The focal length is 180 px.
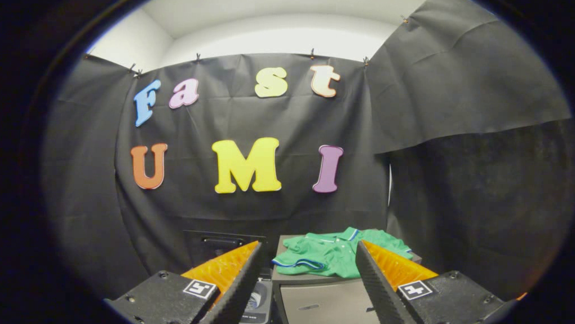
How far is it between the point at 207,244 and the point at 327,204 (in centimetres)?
67.7

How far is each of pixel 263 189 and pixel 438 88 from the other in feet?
3.170

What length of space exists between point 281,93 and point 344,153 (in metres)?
0.532

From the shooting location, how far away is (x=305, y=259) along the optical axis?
0.380 m

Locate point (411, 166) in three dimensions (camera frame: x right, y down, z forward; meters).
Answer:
(0.618, 0.019, 0.762)

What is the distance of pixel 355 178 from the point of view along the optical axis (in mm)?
992

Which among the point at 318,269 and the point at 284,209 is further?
the point at 284,209

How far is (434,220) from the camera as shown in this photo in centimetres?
55.7

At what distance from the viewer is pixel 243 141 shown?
0.943 metres

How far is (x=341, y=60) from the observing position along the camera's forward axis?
1027mm

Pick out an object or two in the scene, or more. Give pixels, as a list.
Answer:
- grey cabinet [328, 314]

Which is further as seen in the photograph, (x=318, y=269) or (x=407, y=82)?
(x=407, y=82)

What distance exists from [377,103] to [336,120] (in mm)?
286

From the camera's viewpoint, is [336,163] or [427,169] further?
[336,163]

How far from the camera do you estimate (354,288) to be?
30.9 cm

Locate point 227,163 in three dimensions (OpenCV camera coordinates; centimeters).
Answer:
(-32.0, 0.8, 93.0)

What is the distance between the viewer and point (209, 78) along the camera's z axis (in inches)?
37.02

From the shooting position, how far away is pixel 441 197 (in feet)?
1.775
